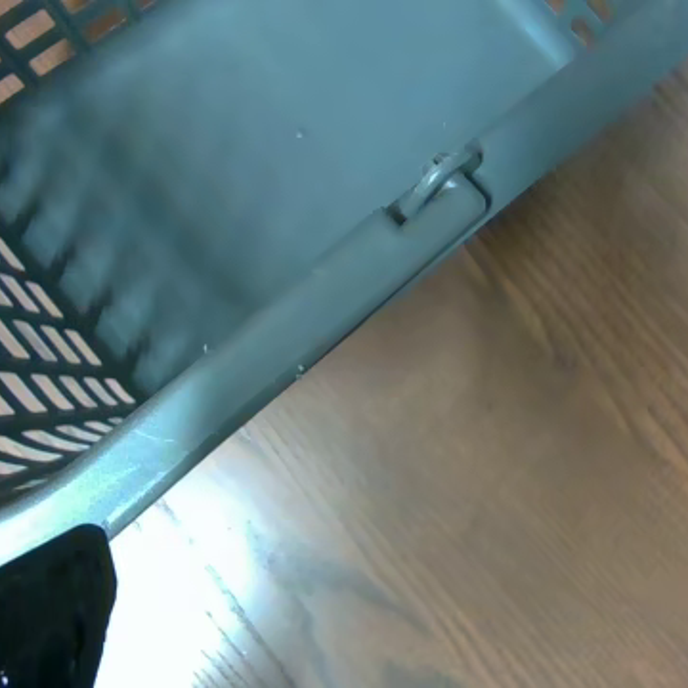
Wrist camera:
gripper approach offset of the grey plastic basket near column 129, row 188: 321 mm
sideways alignment to the grey plastic basket: left 176 mm
